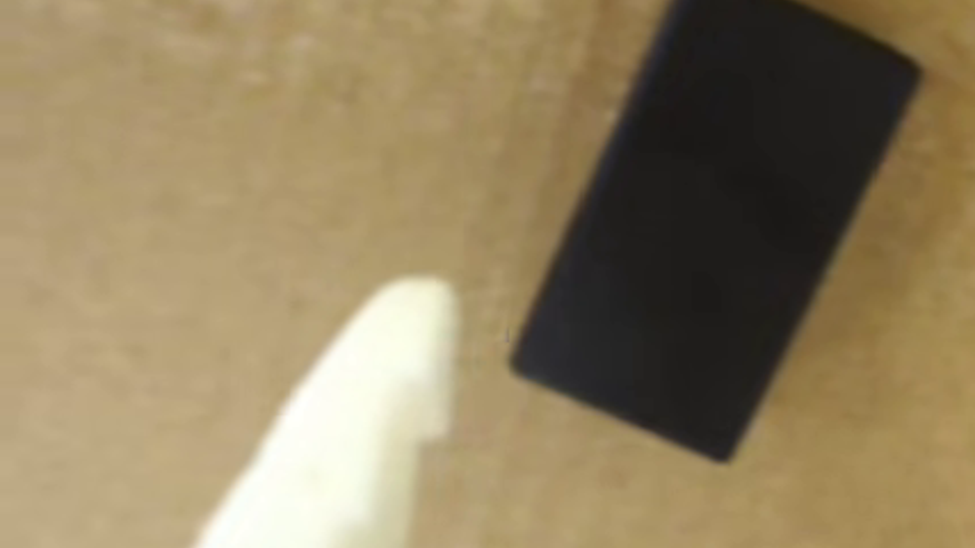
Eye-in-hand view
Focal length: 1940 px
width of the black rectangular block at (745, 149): 2 centimeters
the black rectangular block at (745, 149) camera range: 16 centimeters
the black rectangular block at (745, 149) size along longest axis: 4 centimeters
